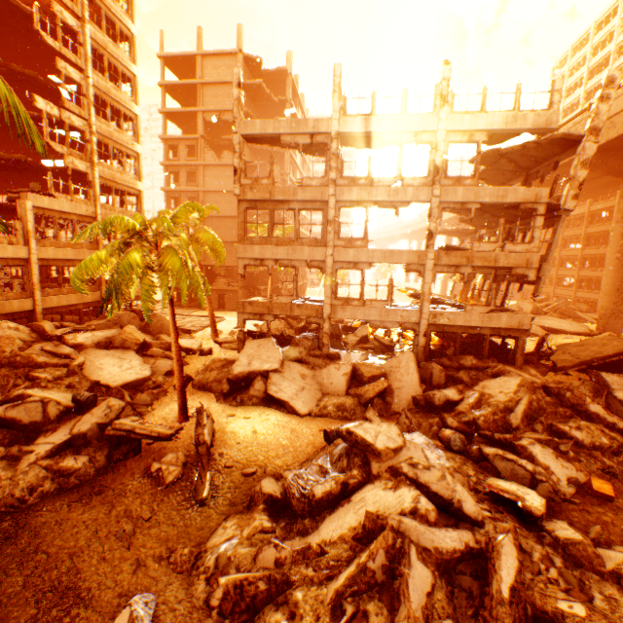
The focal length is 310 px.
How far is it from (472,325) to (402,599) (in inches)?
530

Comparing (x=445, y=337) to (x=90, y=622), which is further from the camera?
(x=445, y=337)

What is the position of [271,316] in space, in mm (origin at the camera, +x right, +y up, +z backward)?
(-2227, -295, -17172)

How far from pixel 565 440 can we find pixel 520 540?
3.96m

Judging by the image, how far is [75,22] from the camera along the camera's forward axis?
66.1ft

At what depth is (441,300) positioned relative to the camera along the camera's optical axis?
20.2 m

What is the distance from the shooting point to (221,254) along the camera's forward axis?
24.2 m

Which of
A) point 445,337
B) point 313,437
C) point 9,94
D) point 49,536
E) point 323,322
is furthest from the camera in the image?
point 445,337

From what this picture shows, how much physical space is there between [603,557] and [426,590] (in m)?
4.11

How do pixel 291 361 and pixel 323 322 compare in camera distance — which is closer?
pixel 291 361

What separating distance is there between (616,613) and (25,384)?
58.4ft

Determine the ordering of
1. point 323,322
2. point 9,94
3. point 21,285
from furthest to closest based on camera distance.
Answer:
point 21,285 → point 323,322 → point 9,94

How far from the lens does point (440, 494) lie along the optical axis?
6.43 metres

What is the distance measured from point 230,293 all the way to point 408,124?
103ft

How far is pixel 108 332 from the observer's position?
18.2m

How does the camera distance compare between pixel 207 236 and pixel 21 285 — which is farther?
pixel 21 285

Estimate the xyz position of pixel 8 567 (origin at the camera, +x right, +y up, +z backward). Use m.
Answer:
(-6.65, -5.61, -6.84)

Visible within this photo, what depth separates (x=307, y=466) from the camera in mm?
9695

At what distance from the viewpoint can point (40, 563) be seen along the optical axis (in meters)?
6.88

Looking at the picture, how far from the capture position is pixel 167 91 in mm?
39656

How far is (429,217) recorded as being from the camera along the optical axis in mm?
15344

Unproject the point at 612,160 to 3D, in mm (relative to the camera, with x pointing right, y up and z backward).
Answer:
(23681, 11898, -24484)

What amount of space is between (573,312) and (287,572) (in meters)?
40.9
